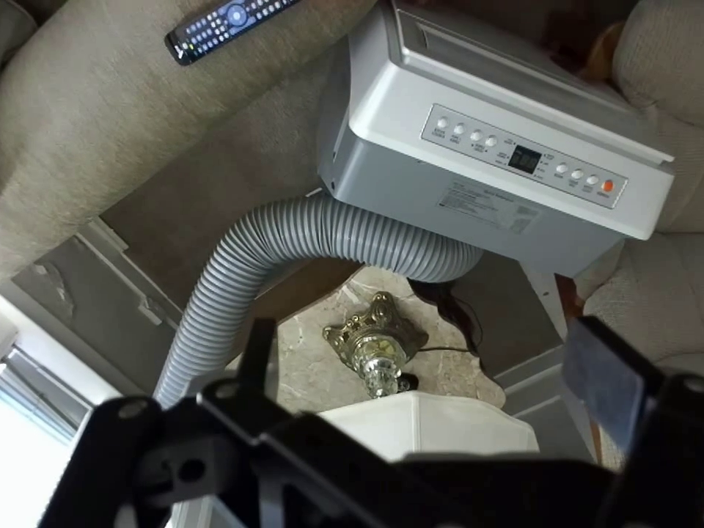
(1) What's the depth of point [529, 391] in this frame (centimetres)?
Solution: around 195.6 centimetres
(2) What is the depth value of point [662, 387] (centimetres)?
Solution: around 12.3 centimetres
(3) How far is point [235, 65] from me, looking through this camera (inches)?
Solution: around 31.2 inches
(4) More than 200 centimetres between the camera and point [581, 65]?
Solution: no
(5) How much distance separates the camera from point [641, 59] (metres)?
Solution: around 1.116 metres
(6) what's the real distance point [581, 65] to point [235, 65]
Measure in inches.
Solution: around 31.9 inches
